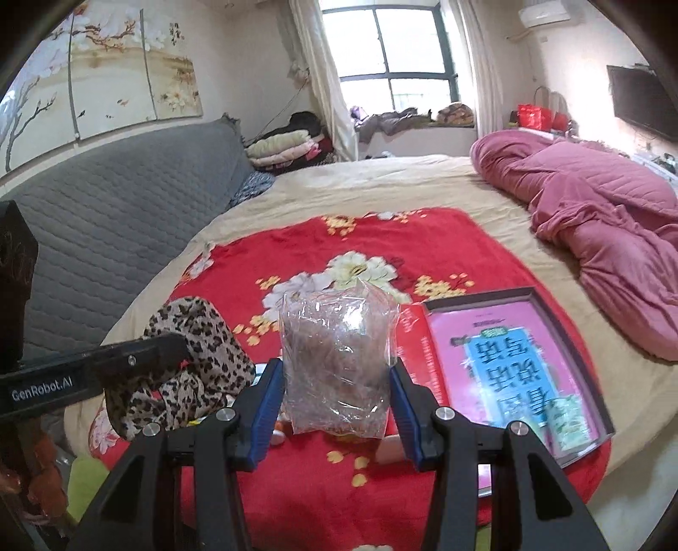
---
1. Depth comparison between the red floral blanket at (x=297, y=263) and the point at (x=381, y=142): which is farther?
the point at (x=381, y=142)
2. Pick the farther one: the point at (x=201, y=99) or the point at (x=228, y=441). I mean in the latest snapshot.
the point at (x=201, y=99)
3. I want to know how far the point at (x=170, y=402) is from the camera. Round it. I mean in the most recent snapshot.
about 0.12 m
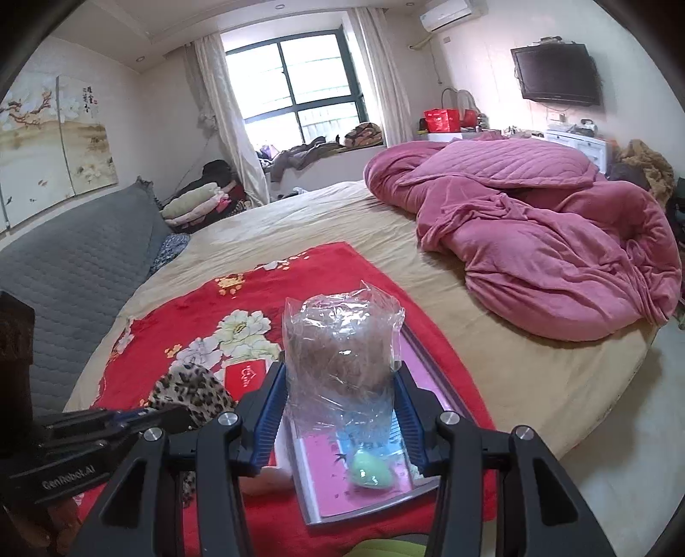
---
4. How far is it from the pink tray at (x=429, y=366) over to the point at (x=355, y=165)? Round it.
about 2.94 m
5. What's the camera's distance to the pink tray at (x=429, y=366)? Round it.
about 0.37 m
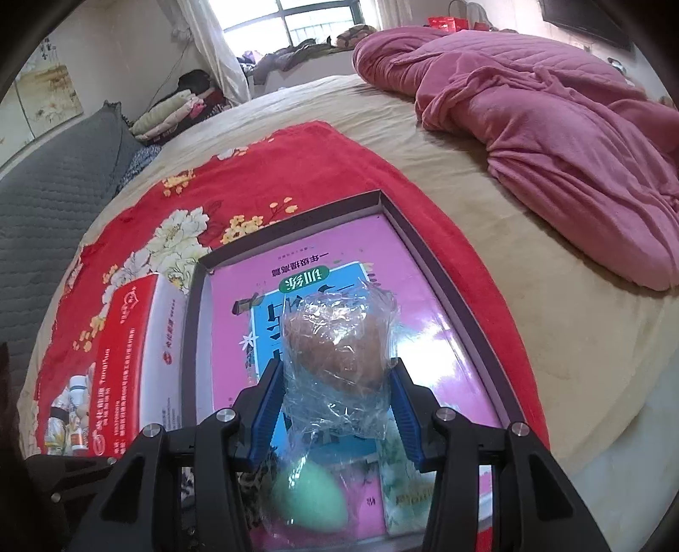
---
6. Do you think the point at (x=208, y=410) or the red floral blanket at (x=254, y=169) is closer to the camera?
the point at (x=208, y=410)
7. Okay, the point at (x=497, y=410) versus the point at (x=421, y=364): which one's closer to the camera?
the point at (x=497, y=410)
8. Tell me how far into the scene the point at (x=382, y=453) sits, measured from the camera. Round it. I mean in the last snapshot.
about 0.13 m
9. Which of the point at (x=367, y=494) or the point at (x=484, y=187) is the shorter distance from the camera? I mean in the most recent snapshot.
the point at (x=367, y=494)
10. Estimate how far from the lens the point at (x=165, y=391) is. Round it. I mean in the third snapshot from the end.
about 0.12 m
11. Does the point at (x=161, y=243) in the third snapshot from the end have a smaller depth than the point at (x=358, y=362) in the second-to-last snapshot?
no
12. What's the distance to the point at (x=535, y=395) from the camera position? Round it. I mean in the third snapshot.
about 0.14 m
